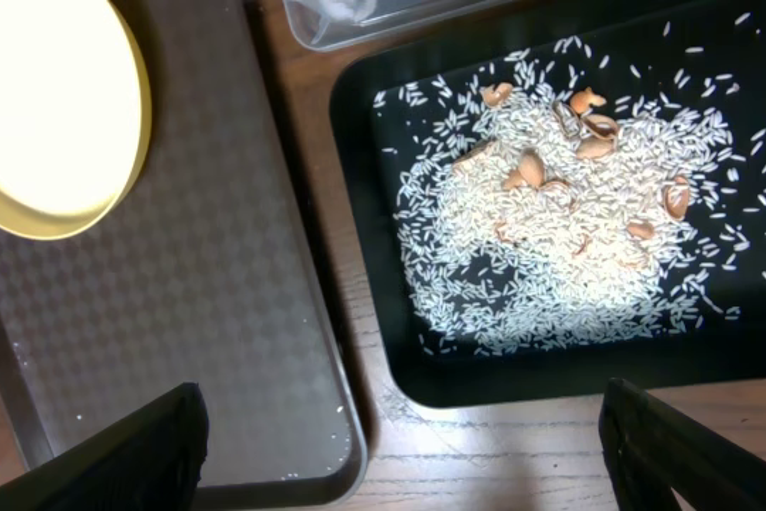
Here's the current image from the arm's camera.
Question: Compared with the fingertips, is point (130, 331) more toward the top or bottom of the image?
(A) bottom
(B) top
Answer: (B)

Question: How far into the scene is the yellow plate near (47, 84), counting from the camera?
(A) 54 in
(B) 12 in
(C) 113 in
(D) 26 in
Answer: (B)

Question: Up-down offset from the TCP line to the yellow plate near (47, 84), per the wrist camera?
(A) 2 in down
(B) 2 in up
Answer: (B)

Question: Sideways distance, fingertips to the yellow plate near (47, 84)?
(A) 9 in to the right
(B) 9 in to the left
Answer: (B)

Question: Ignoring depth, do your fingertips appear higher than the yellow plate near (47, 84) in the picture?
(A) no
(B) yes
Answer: (A)

